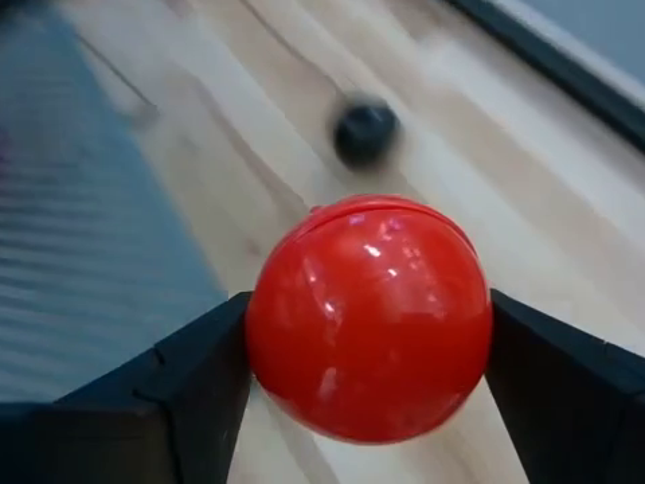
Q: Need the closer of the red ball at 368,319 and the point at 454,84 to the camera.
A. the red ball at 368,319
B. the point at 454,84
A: A
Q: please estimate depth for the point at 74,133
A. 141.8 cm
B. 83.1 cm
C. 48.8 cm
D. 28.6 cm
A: D
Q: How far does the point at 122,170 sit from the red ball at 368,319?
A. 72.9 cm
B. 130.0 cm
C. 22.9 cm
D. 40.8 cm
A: C
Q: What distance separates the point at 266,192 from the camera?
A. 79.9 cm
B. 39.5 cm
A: B
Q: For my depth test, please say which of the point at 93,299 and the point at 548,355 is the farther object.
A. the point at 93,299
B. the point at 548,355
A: A
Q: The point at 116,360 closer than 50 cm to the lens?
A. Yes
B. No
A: A
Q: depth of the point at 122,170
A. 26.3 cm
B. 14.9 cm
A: A
